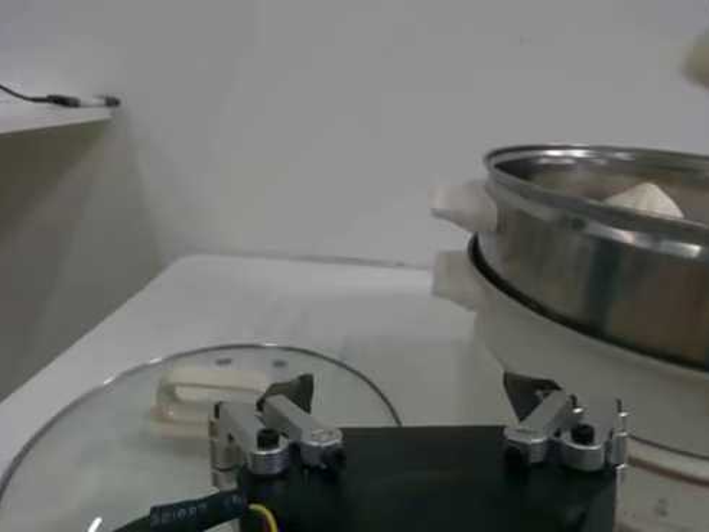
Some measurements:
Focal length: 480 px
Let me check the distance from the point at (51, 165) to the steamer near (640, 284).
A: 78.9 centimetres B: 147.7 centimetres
A
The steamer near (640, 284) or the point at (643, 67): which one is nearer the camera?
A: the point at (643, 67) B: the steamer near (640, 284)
B
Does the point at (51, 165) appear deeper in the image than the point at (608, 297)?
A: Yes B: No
A
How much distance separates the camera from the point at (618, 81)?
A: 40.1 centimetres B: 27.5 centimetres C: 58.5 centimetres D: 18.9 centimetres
C
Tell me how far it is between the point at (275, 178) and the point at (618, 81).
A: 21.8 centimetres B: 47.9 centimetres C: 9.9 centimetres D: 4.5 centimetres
B
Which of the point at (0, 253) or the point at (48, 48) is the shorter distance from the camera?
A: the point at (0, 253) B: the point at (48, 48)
B
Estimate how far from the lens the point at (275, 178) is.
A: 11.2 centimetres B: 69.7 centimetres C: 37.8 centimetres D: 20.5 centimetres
B
